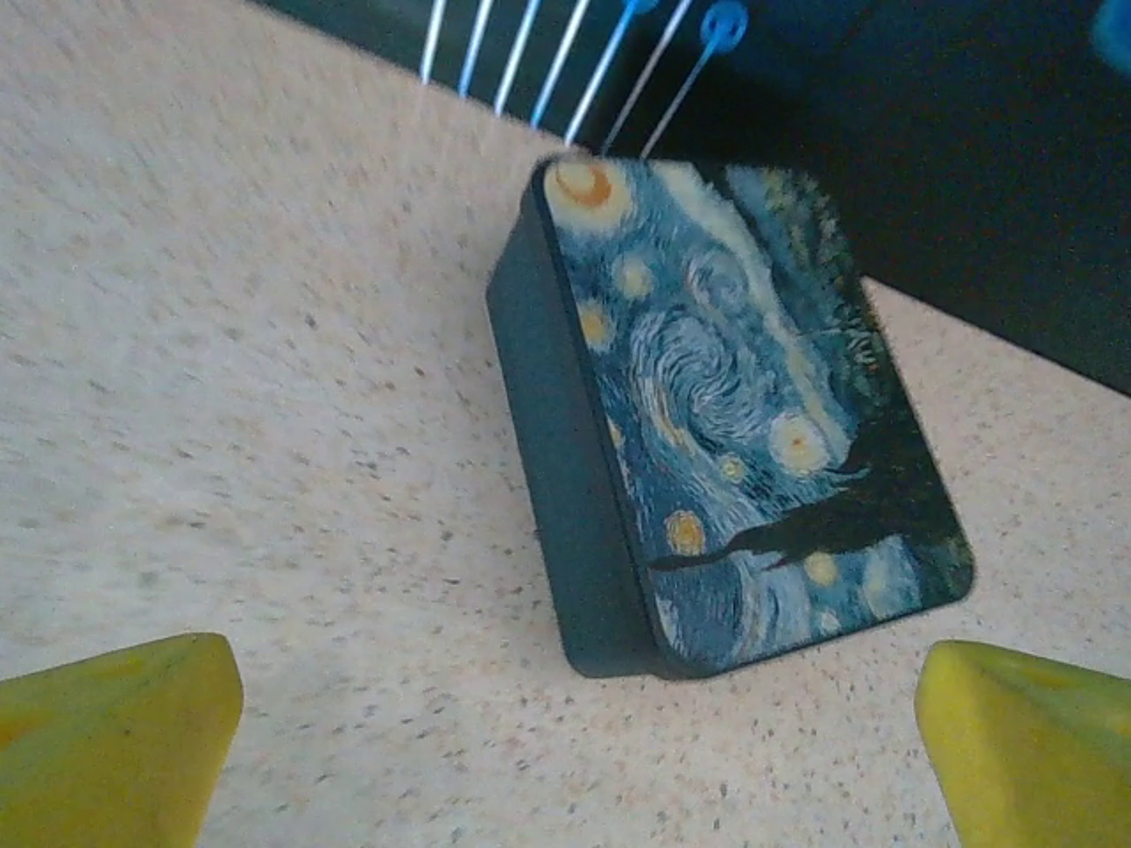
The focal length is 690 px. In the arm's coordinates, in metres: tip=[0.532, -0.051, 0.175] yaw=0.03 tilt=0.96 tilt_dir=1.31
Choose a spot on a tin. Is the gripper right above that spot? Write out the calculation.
Tin: at (743, 424)
Going straight down, the gripper lands at: (400, 710)
Offset right in the picture ≈ 0.087 m
Offset up in the picture ≈ 0.084 m
Picture right, in the arm's axes = (cos(yaw), sin(yaw)) = (cos(0.03), sin(0.03)) = (1.000, 0.030)
Picture up, in the arm's axes = (-sin(yaw), cos(yaw)) = (-0.030, 1.000)
Move = offset right × picture right + offset up × picture up = 0.087 × (1.000, 0.030) + 0.084 × (-0.030, 1.000) = (0.084, 0.087) m
Goal = tip + move = (0.532, -0.051) + (0.084, 0.087) = (0.616, 0.036) m
Length of the move = √(0.084² + 0.087²) = 0.121 m
Lined up (within 0.02 m)? 0.121 ≥ 0.02, so no
